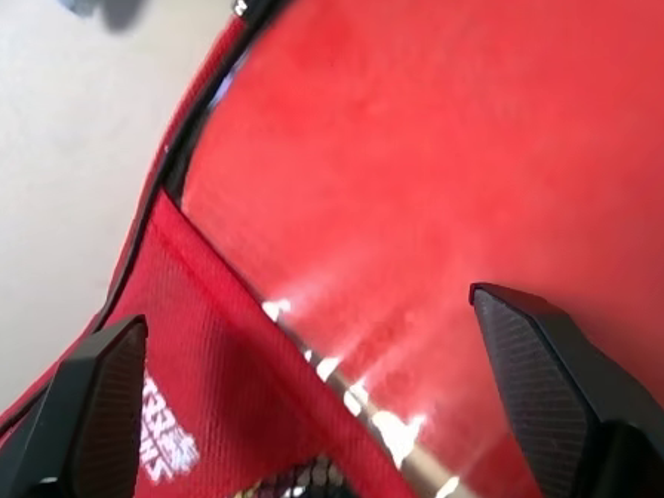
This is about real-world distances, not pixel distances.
- Measure the straight-line distance from the spot at pixel column 283, row 331 to the spot at pixel column 663, row 279.
- 8.9 cm
- Tell me the distance between the spot at pixel column 436, row 381 and the spot at pixel column 145, row 255.
- 9.2 cm
- What's the depth to the spot at pixel column 145, row 255?
- 17.2 cm
- How far back from the lens is the spot at pixel column 423, row 95?
- 15.3 cm
- Estimate how far from the lens the spot at pixel column 663, row 279 is.
- 12.7 cm
- Camera distance of the spot at pixel column 624, row 17?
- 13.4 cm
